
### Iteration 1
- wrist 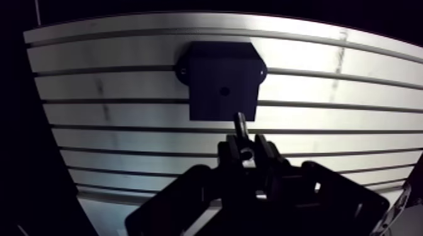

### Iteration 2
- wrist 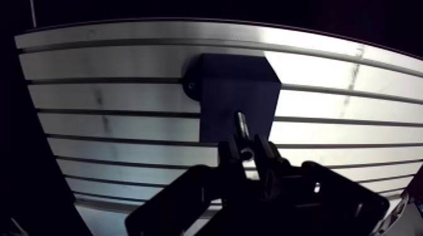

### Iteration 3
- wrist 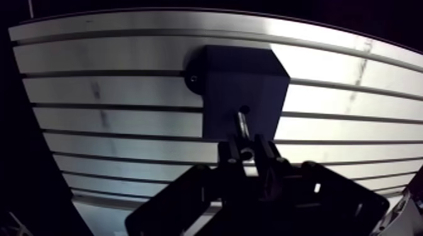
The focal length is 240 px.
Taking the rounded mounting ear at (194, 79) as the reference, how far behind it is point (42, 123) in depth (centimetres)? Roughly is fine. 5 cm.
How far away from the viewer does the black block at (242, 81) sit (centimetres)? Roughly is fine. 20 cm.
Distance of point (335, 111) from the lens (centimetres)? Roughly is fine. 30 cm.
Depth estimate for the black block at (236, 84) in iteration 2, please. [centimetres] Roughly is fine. 22 cm.
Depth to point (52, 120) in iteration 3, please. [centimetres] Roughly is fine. 32 cm.
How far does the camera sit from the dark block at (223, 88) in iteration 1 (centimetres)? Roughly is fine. 25 cm.
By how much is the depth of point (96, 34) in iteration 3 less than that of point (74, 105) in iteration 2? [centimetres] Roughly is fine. 6 cm.
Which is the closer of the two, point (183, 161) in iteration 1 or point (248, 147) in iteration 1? Point (248, 147) in iteration 1.
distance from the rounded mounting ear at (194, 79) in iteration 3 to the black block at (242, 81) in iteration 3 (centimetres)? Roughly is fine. 8 cm.
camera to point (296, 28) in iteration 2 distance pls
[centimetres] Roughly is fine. 25 cm.
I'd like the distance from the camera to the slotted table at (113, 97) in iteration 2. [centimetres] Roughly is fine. 30 cm.
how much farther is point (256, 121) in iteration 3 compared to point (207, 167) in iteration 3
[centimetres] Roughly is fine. 10 cm.
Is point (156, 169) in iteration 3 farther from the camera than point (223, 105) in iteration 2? Yes.
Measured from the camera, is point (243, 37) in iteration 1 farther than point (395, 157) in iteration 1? No.
